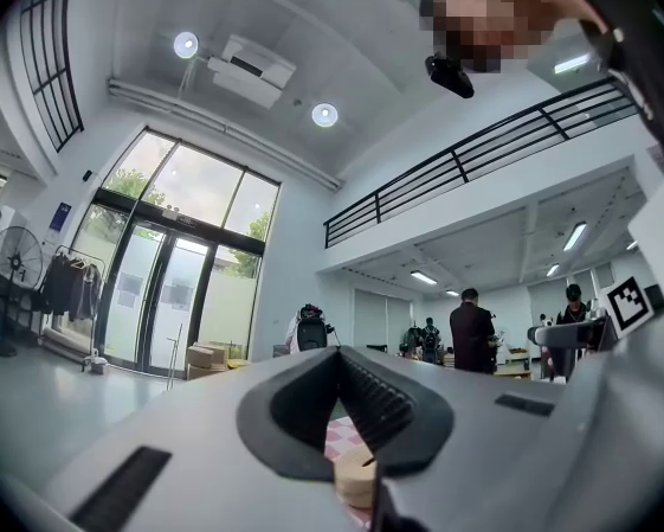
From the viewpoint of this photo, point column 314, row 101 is 122 inches away.
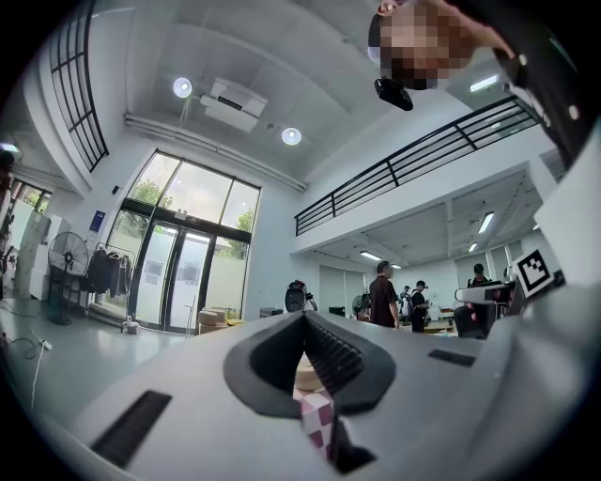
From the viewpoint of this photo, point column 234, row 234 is 139 inches away.
